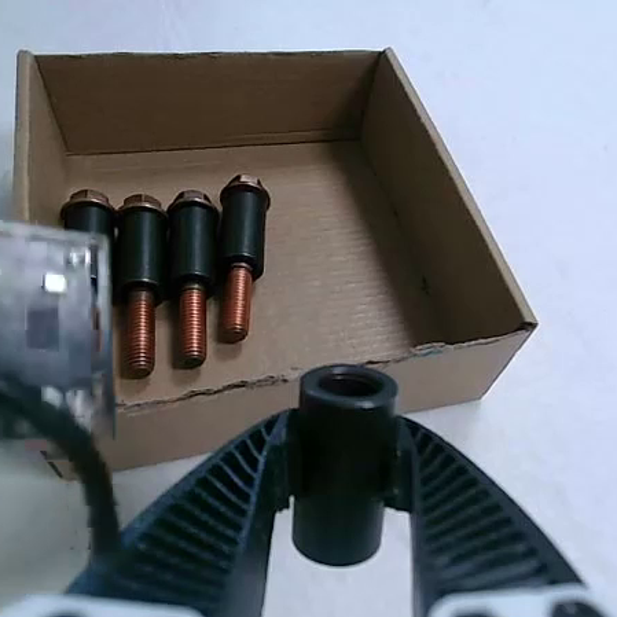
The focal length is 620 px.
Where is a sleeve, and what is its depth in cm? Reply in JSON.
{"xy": [345, 474], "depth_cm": 12.3}
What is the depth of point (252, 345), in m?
0.232
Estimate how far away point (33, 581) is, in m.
0.177
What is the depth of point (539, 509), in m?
0.215
